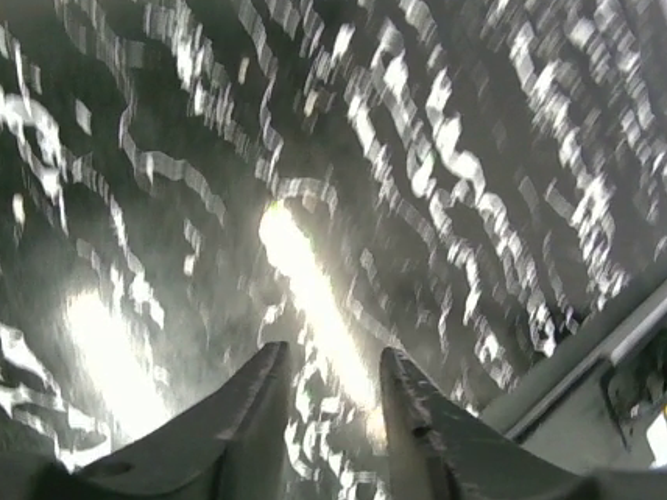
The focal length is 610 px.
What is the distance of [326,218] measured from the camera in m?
0.400

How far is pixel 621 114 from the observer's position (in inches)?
23.76

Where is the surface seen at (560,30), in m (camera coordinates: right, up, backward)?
(0.210, 0.203, -0.566)

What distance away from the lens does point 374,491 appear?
1.285 feet

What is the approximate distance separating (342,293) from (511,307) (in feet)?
0.533

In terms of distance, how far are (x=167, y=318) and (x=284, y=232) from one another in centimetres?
9.1

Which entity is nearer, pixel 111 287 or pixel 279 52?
pixel 111 287

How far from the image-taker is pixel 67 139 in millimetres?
320

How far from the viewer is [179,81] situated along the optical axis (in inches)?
14.12

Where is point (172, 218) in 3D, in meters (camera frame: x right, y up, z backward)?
(-0.090, 0.017, -0.344)

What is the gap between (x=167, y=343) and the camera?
333 mm

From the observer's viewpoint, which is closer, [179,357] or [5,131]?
[5,131]

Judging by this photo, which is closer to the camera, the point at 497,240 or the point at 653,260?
the point at 497,240

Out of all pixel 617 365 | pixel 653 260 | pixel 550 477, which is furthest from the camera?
pixel 653 260

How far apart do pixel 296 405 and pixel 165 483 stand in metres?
0.316

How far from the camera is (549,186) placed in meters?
0.527

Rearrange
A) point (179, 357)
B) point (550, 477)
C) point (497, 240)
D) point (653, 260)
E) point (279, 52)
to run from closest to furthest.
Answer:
point (550, 477) < point (179, 357) < point (279, 52) < point (497, 240) < point (653, 260)

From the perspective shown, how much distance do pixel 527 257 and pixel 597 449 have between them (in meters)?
0.181

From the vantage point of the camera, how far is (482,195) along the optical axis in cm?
48.1

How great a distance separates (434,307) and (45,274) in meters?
0.257

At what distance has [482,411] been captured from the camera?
1.482ft

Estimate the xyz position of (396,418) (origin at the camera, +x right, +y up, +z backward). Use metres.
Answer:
(0.012, -0.031, -0.111)

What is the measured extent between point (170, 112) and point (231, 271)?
0.097 metres
